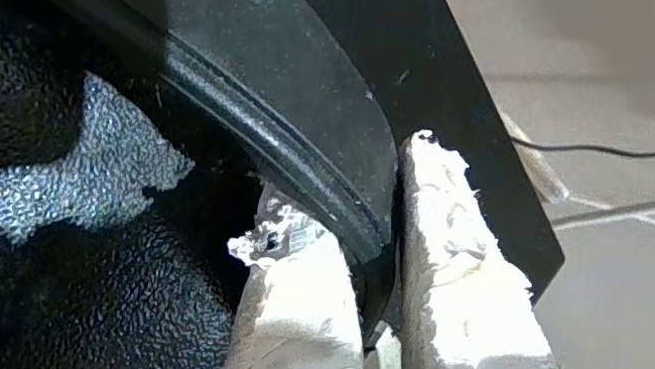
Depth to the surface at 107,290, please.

That's 119 mm.

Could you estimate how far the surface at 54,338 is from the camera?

It's roughly 117 mm from the lens.

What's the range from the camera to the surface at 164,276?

Looks like 127 mm.

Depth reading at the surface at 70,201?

About 113 mm from the camera.

